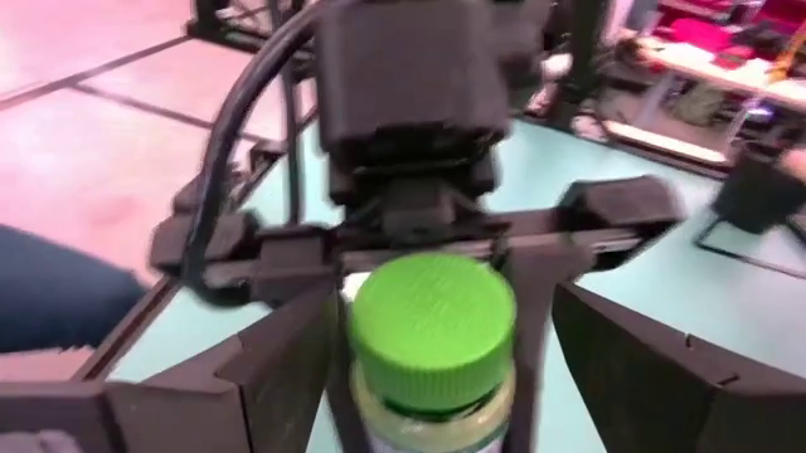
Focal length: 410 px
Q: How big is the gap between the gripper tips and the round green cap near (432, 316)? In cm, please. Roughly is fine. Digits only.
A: 1
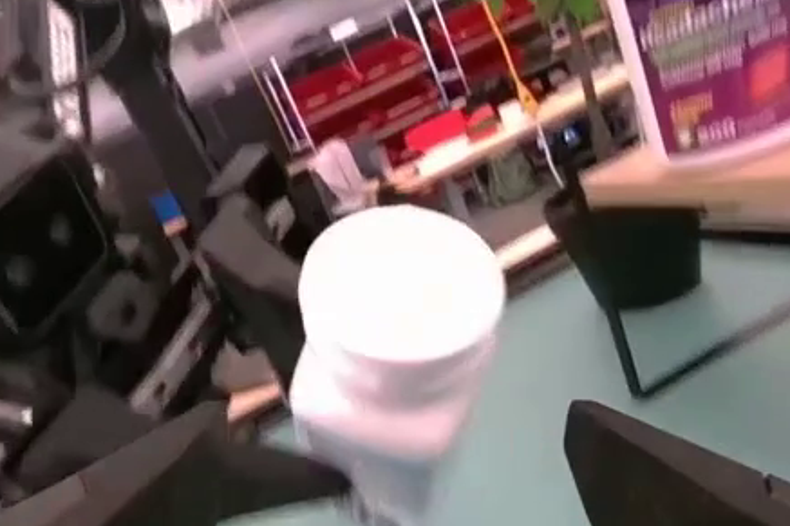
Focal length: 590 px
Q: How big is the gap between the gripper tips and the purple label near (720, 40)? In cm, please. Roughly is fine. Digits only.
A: 21
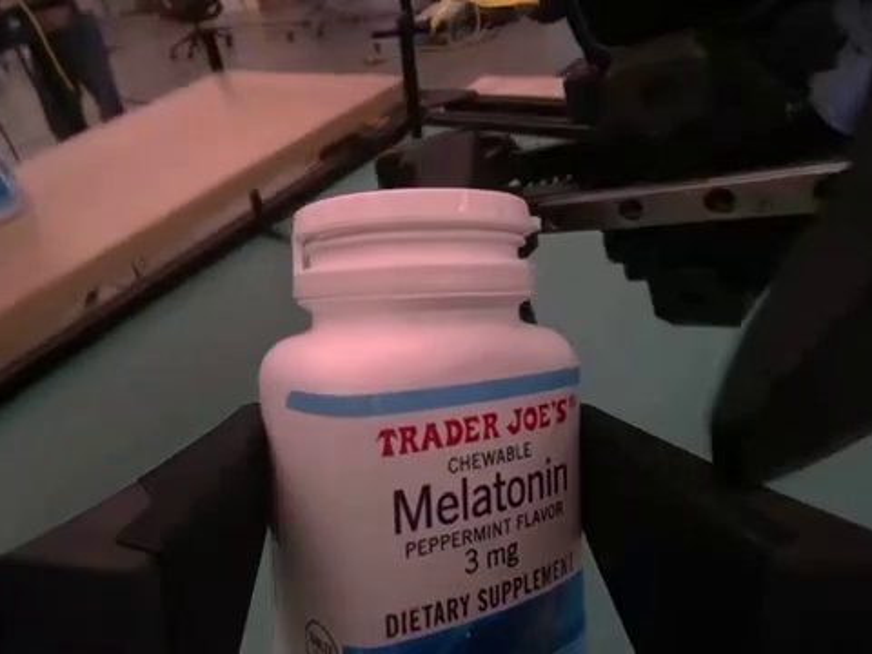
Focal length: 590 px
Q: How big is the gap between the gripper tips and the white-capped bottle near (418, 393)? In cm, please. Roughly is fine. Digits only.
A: 3
